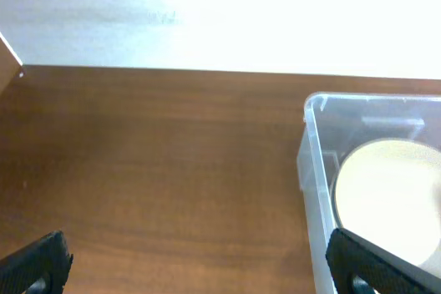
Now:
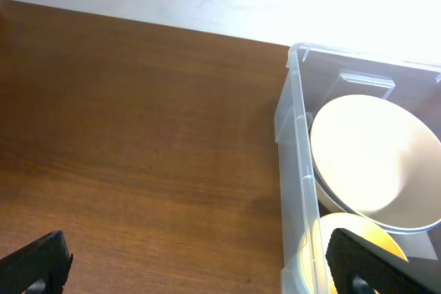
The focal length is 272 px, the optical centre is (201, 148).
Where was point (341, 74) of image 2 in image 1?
[363, 119]
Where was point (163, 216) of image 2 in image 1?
[195, 284]
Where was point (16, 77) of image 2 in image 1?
[46, 147]
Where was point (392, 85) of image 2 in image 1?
[422, 124]
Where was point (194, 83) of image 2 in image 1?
[212, 132]
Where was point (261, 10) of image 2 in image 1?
[273, 44]
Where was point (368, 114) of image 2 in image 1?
[397, 157]
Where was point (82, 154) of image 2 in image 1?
[113, 224]
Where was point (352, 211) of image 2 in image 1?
hidden
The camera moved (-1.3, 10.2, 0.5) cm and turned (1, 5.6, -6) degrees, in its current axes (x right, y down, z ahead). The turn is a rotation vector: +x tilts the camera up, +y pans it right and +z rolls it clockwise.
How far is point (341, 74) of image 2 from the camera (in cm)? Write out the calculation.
Same point in image 1: (363, 119)
Lens distortion: small
With the camera's turn undone = (363, 119) rotated by (-1, -5.6, 6) degrees = (330, 140)
Parallax in y = 140 - 74 = 66 px
Pixels from centre = 140 - 148 = -8 px
Depth = (focal length * move down - pixels from centre * move ahead) / parallax = (272 * 10.2 - (-8) * 0.5) / 66 = (2774.4 - (-4)) / 66 = 2778.4 / 66 = 42.1 cm
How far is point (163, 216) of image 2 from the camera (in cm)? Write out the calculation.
Same point in image 1: (195, 284)
Lens distortion: small
With the camera's turn undone = (195, 284) rotated by (-1, -5.6, 6) degrees = (153, 289)
Parallax in y = 289 - 216 = 73 px
Pixels from centre = 289 - 148 = 141 px
Depth = (focal length * move down - pixels from centre * move ahead) / parallax = (272 * 10.2 - 141 * 0.5) / 73 = (2774.4 - 70.5) / 73 = 2703.9 / 73 = 37.0 cm
